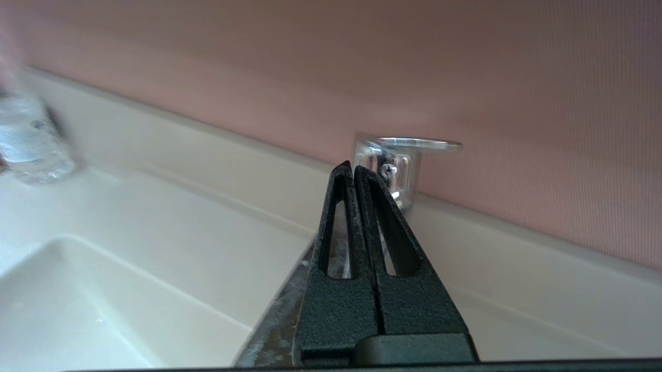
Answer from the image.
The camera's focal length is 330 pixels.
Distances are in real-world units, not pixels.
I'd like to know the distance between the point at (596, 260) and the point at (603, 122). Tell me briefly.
Best guess: 10.1 centimetres.
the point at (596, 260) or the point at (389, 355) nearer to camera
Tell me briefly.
I'd say the point at (389, 355).
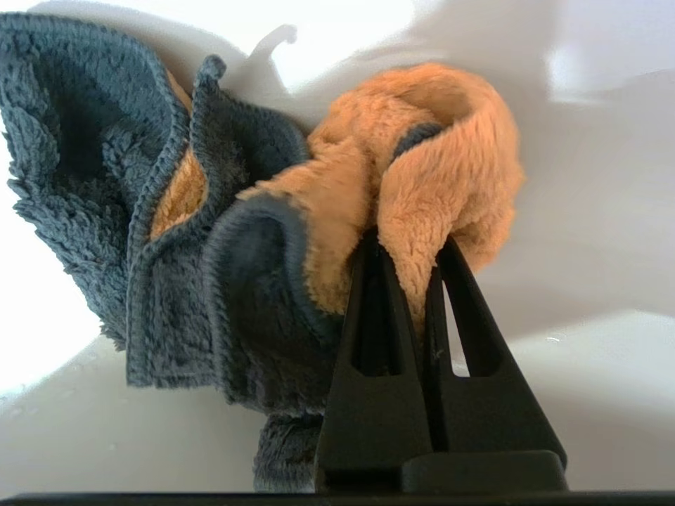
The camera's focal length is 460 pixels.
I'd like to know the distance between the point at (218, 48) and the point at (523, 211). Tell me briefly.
Best guess: 10.6 centimetres.
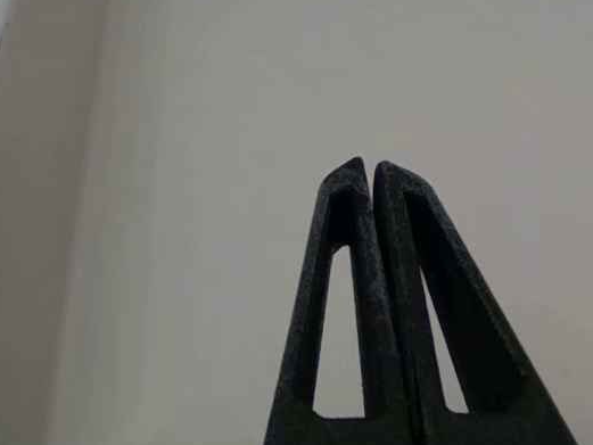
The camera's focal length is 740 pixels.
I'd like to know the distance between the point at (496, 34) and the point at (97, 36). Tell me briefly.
Best guess: 15.6 centimetres.
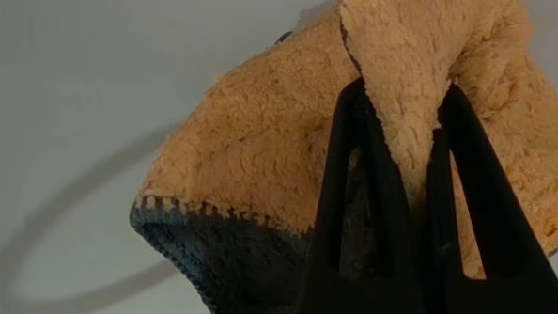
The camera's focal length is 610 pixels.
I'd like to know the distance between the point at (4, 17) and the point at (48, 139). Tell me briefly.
Best guess: 4.1 centimetres.
